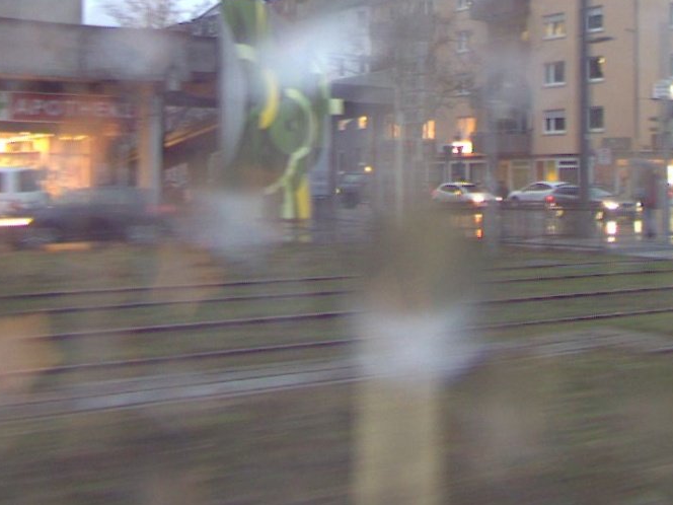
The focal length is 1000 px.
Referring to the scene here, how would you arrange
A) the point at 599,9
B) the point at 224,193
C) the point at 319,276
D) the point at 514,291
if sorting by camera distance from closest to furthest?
the point at 514,291
the point at 319,276
the point at 224,193
the point at 599,9

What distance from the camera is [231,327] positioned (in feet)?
29.6

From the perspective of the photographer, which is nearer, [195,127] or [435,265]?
[435,265]

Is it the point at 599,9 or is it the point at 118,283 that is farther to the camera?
the point at 599,9

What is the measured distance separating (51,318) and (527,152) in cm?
5539

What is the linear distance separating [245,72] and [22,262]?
80.7ft

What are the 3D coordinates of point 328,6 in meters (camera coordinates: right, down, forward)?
(-0.69, -18.89, 78.52)

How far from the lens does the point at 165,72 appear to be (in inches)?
1398

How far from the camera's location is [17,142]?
46.2m

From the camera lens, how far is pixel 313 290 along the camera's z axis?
11.9 m

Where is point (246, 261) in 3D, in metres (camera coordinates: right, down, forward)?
(-1.38, 0.11, 15.08)

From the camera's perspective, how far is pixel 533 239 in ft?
67.2

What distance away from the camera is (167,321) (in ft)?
30.2

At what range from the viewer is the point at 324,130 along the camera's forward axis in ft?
132

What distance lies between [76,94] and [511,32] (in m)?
33.4

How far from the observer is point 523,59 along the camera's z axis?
61.8 m

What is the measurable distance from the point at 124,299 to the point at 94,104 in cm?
2669

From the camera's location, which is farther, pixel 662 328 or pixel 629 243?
pixel 629 243

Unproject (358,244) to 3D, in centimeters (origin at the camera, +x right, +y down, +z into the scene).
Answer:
(37, -14, 1826)

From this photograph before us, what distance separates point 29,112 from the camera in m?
34.4

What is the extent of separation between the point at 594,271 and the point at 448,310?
16.4 feet

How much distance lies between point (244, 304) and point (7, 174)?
18.2 m

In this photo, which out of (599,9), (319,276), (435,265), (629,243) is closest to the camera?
(319,276)
